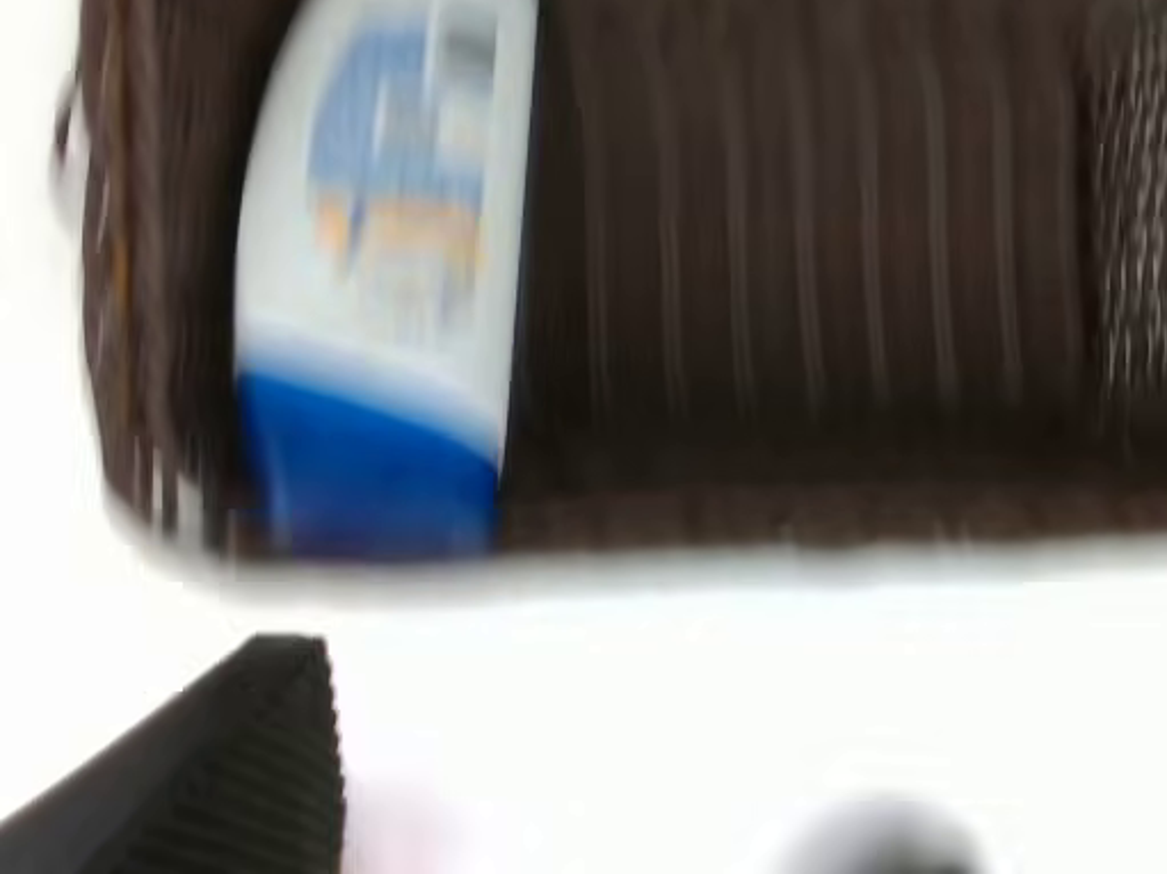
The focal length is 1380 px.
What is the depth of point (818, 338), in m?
0.424
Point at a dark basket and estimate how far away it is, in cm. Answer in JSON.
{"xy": [967, 206], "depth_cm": 44.0}
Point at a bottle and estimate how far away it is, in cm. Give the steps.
Position in the image: (389, 165)
Edges: (241, 226), (519, 249)
Span in the image = sqrt((519 - 241)^2 + (249 - 226)^2) = 279 px
Real span ≈ 6.0 cm
Distance = focal length * real span / span in the image = 1380 * 6.0 / 279 = 29.7 cm
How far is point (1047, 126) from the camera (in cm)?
45.0
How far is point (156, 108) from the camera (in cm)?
29.1
